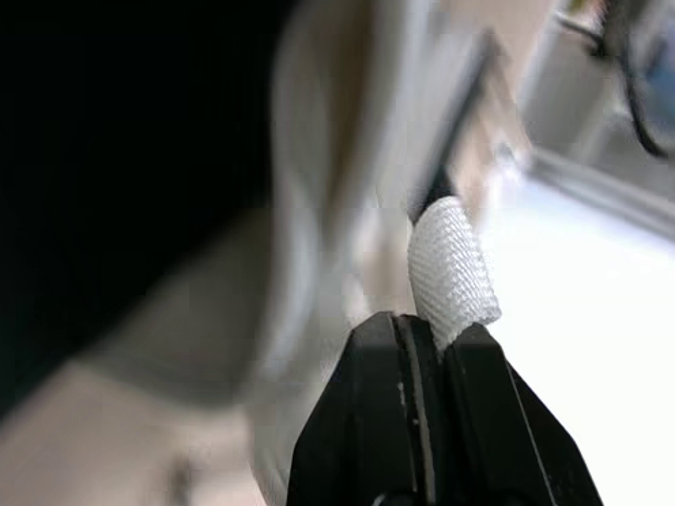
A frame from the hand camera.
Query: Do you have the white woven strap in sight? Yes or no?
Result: Yes.
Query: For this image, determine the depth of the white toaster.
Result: I can't answer that: there isn't a white toaster in the photo.
